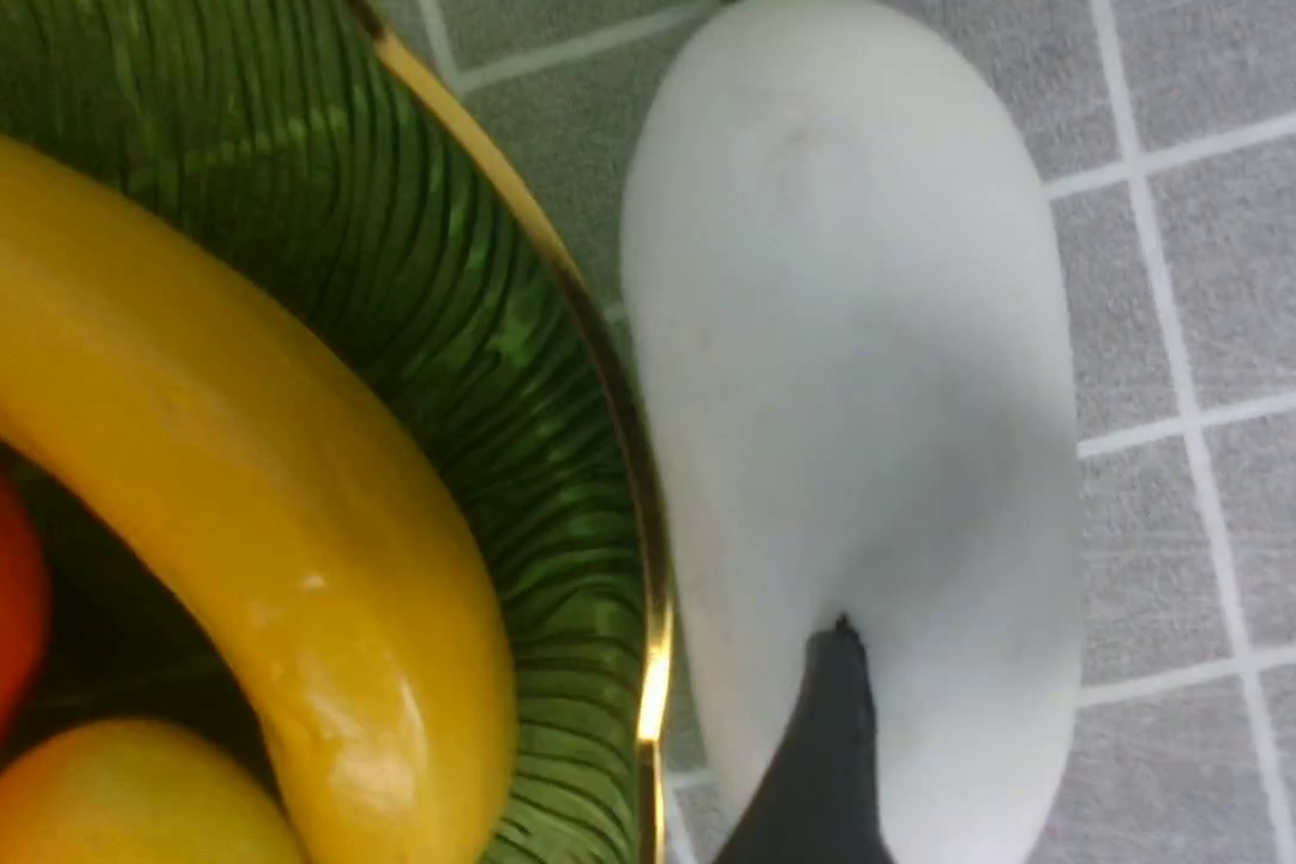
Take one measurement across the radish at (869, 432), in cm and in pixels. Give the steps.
Actual size ≈ 5.5 cm
Endpoints: (653, 444), (1075, 421)
Size in pixels = sqrt((1075 - 653)^2 + (444 - 421)^2) = 423 px
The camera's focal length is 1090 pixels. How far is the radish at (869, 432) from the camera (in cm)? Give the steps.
Depth = focal length * actual size / size in pixels = 1090 * 5.5 / 423 = 14.2 cm
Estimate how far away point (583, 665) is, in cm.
16.7
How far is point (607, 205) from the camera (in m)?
0.17
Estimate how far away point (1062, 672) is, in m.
0.14
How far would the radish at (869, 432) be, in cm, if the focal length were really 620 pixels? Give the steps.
Depth = focal length * actual size / size in pixels = 620 * 5.5 / 423 = 8.1 cm
